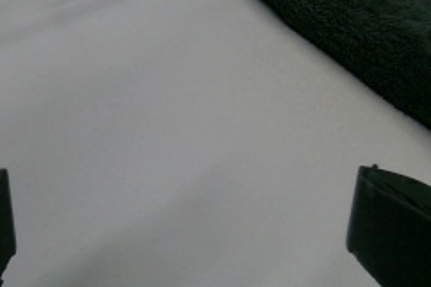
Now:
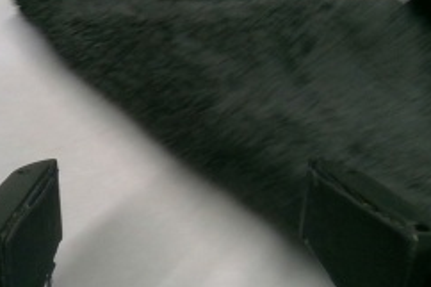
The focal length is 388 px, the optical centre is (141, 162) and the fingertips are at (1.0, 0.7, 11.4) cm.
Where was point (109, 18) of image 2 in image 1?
out of view
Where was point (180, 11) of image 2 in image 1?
out of view
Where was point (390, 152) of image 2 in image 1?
out of view
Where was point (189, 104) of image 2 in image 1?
[396, 59]
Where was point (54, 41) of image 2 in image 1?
[289, 9]
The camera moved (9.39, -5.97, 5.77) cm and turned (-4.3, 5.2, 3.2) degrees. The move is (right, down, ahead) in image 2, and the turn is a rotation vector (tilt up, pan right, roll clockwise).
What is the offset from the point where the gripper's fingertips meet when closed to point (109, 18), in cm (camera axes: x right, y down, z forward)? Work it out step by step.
Same point in image 1: out of view, so can't triangulate
Depth ≈ 16.5 cm
Right of the camera = (x − centre x) × depth / focal length = (109 − 141) × 16.5 / 388 = -1.4 cm
Down from the camera = (y − centre y) × depth / focal length = (18 − 162) × 16.5 / 388 = -6.1 cm
From the fingertips = (right, down, depth) − fingertips = (-1.4, -6.1, 16.5) − (1.0, 0.7, 11.4) = (-2.4, -6.8, 5.1) cm
If I closed now, would that point be between the fingertips? no
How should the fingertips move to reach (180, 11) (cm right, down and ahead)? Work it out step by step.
Same point in image 1: out of view, so can't triangulate
Depth ≈ 16.9 cm
Right of the camera = (x − centre x) × depth / focal length = (180 − 141) × 16.9 / 388 = 1.7 cm
Down from the camera = (y − centre y) × depth / focal length = (11 − 162) × 16.9 / 388 = -6.6 cm
From the fingertips = (right, down, depth) − fingertips = (1.7, -6.6, 16.9) − (1.0, 0.7, 11.4) = (0.7, -7.3, 5.5) cm
If I closed now, would that point be between the fingertips? no
